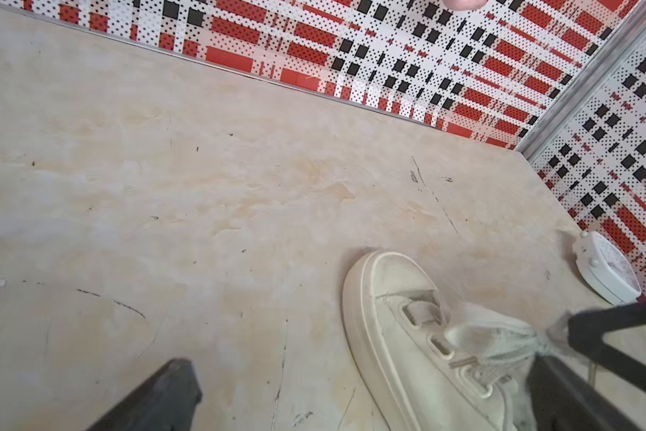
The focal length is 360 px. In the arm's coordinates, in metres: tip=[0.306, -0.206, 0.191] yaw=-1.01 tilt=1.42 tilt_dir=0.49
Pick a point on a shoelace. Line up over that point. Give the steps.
Shoelace: pixel (529, 340)
Spot straight below the gripper: below the picture
Offset right in the picture: about 0.144 m
Offset up in the picture: about 0.075 m
Picture right, in the arm's axes = (cos(yaw), sin(yaw)) = (cos(-1.01), sin(-1.01)) = (0.532, -0.847)
Picture up, in the arm's axes = (-sin(yaw), cos(yaw)) = (0.847, 0.532)
Move = offset right * picture right + offset up * picture up = 0.144 * (0.532, -0.847) + 0.075 * (0.847, 0.532) = (0.140, -0.082) m
Target = tip + move = (0.306, -0.206) + (0.140, -0.082) = (0.446, -0.288) m
Distance to move = sqrt(0.140^2 + (-0.082)^2) = 0.162 m
Already lined up (within 0.02 m)? 0.162 >= 0.02, so no
